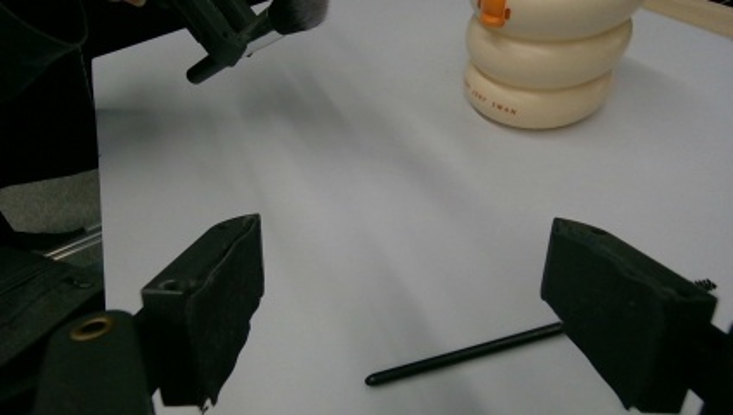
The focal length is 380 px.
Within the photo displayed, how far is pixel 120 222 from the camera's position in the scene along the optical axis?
0.893 feet

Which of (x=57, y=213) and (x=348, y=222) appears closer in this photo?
(x=348, y=222)

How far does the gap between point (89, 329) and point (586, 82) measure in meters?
0.276

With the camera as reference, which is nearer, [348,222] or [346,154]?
[348,222]

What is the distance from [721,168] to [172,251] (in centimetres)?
34.6

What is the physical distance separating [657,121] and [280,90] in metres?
0.298

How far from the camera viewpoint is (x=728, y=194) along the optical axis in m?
0.211

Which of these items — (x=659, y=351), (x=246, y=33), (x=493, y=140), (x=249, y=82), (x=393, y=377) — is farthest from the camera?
(x=249, y=82)

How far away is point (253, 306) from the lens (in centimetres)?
9.0

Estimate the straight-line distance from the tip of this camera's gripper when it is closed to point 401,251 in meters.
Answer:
0.110

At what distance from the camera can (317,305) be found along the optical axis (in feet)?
0.680

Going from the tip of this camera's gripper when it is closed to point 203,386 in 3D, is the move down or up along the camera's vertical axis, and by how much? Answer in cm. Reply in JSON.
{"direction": "down", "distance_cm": 2.4}

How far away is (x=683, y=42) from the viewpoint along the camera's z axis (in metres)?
0.308

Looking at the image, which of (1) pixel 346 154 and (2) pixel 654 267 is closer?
(2) pixel 654 267

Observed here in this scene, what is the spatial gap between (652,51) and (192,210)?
384 millimetres

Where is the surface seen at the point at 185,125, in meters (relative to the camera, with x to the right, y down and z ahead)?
(-0.162, -0.075, 0.337)

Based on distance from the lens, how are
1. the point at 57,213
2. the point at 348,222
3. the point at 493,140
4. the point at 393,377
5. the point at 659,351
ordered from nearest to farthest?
the point at 659,351, the point at 393,377, the point at 348,222, the point at 493,140, the point at 57,213

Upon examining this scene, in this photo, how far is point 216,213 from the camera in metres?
0.263

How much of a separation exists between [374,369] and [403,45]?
305 millimetres

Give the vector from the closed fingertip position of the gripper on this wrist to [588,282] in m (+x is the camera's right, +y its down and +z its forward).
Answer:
(0.040, 0.008, -0.030)

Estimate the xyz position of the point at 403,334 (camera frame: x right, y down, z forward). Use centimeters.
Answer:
(1.9, 6.3, 18.9)

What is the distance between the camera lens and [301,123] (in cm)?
31.3

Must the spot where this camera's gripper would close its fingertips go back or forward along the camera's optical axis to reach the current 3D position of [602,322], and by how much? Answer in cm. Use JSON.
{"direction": "back", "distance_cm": 3.4}

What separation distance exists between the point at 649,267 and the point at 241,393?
17.9 cm

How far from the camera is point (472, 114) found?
28.7cm

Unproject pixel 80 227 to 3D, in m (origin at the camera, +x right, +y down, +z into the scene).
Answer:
(-0.864, 0.056, 1.129)

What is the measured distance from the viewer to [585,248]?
83mm
